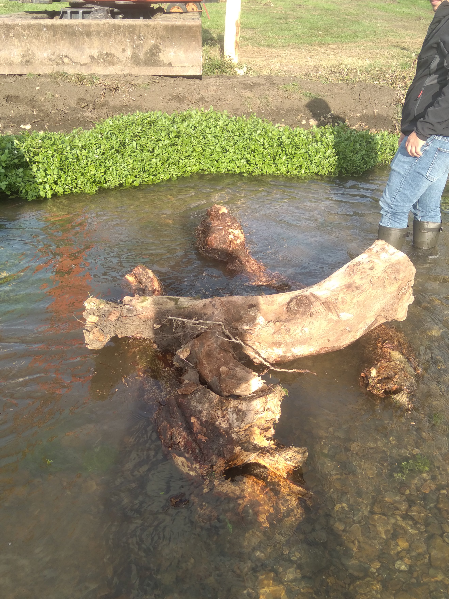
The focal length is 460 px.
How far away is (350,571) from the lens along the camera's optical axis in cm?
253

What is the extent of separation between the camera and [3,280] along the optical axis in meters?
5.35

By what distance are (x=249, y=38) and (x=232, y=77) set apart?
898 cm

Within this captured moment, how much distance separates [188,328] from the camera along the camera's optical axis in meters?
3.79

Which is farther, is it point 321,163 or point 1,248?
point 321,163

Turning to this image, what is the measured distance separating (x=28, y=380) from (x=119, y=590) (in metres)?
2.01

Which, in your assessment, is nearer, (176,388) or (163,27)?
(176,388)

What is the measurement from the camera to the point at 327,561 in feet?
8.48

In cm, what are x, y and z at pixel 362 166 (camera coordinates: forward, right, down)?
(879, 262, -252)

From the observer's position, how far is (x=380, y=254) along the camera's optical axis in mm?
4059

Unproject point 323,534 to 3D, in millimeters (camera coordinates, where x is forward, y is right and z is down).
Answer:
(2724, 590, 1392)

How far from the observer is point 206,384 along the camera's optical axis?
3.43 meters

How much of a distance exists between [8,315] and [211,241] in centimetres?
242

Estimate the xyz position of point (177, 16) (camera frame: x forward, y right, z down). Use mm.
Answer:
(13319, -1328, -8011)

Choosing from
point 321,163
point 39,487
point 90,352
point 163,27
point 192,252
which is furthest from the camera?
point 163,27

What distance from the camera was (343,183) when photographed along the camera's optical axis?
852 centimetres

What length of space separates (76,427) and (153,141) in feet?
20.6

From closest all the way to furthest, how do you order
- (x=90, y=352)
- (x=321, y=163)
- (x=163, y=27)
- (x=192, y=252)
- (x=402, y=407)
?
(x=402, y=407)
(x=90, y=352)
(x=192, y=252)
(x=321, y=163)
(x=163, y=27)

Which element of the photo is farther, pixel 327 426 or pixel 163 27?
pixel 163 27

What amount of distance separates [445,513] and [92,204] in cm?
649

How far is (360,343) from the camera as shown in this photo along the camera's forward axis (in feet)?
14.3

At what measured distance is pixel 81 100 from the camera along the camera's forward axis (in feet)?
32.2

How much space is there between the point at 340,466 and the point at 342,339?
115 cm
